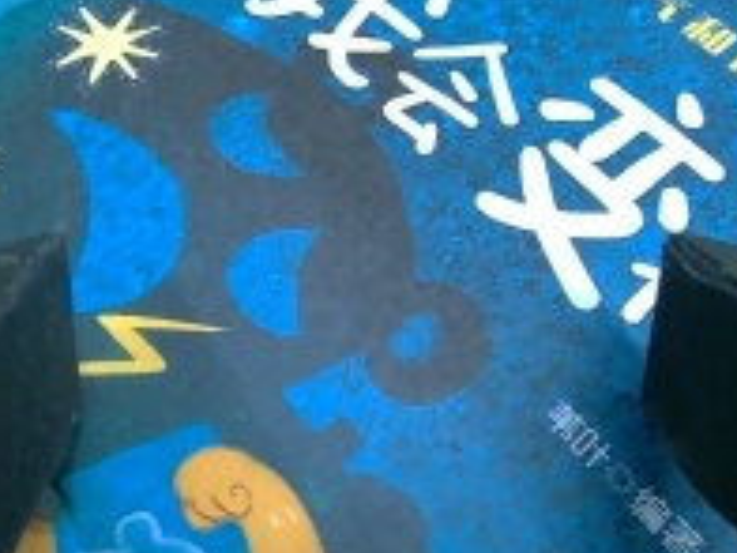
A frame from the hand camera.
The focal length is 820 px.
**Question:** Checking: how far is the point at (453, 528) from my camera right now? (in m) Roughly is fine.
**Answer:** 0.10

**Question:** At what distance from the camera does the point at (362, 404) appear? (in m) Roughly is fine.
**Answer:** 0.10

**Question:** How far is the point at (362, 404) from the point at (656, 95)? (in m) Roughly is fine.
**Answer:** 0.07

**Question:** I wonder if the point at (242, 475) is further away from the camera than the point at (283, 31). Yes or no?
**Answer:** No

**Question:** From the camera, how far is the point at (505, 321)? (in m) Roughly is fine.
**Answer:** 0.11

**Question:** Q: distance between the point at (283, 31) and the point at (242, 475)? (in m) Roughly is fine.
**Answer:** 0.07

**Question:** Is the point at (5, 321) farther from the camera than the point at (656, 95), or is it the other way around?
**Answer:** point at (656, 95)

